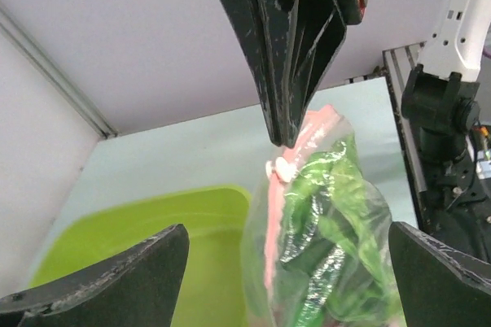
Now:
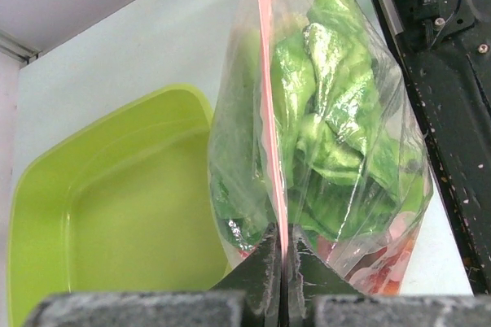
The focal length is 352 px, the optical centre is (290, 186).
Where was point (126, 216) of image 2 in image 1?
hidden
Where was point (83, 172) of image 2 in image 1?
[121, 237]
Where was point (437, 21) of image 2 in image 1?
[455, 190]
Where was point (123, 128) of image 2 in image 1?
[173, 209]
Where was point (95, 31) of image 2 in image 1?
[172, 129]
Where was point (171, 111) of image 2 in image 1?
[219, 205]
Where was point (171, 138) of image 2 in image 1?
[209, 228]
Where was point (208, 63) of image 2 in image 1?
[259, 176]
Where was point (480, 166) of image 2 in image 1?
hidden
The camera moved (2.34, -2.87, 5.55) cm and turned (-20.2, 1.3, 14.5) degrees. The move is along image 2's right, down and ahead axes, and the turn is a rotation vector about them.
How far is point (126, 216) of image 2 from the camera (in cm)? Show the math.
Same point in image 1: hidden, so can't triangulate
Estimated depth: about 51.4 cm
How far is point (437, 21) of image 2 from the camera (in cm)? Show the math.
Same point in image 1: (455, 190)
Lens distortion: small
Corrected for the turn = (455, 190) rotated by (20.2, -1.3, -14.5) degrees = (438, 18)
Shift in y = 18 - 21 = -3 px, too small to triangulate
Estimated depth: about 38.7 cm
